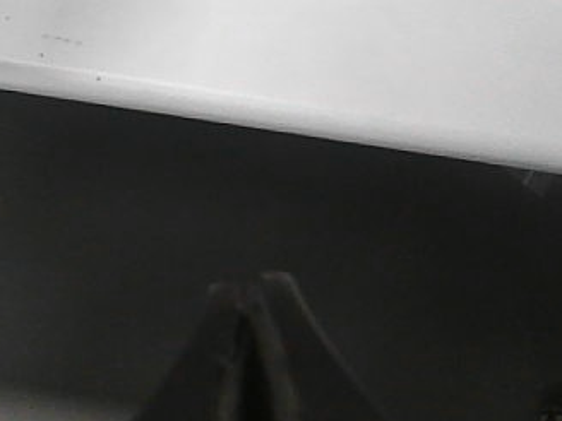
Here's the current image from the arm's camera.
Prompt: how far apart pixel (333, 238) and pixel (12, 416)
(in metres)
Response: Approx. 0.464m

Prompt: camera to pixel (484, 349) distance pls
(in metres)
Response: Approx. 1.118m

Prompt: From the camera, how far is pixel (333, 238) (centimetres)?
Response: Approx. 115.9cm

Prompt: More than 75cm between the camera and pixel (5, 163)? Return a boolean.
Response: True

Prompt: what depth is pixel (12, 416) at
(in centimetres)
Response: Approx. 106.4cm

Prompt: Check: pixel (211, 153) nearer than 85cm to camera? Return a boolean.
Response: False

